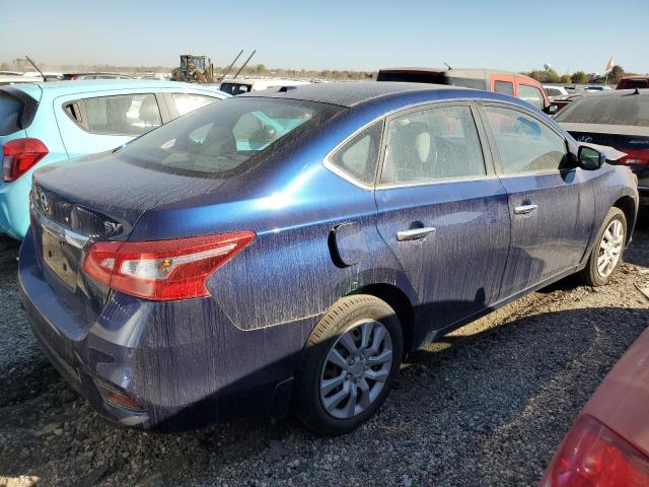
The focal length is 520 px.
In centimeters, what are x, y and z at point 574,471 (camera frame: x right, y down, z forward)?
(57, 52, 119)

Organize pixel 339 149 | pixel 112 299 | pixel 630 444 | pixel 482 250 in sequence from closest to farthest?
pixel 630 444
pixel 112 299
pixel 339 149
pixel 482 250

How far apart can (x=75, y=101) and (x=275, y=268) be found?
3463 millimetres

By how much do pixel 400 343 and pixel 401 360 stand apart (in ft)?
0.38

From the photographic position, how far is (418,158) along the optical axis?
2.68m

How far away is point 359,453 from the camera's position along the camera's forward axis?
2432mm

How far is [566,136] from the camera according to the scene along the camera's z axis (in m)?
3.70

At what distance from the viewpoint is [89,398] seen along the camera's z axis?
2.04m

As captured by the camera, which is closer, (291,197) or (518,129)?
(291,197)

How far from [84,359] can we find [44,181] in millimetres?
934

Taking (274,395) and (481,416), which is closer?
(274,395)

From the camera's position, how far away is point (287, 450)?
2426 millimetres

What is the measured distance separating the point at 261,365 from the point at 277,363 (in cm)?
8

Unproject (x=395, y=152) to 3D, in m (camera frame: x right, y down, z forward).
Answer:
(0.35, -0.45, 2.56)

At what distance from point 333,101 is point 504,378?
6.13 ft

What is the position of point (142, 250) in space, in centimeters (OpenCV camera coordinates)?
(-64, 2, 183)

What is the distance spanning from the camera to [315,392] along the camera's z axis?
228 centimetres

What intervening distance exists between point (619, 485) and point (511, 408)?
1759mm

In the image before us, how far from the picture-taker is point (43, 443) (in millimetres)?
2385

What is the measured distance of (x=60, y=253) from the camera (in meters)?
2.22

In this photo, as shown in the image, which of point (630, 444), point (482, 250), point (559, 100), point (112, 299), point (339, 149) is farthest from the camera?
point (559, 100)

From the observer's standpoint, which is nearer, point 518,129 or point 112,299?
point 112,299

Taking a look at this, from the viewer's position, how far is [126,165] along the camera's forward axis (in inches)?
98.0
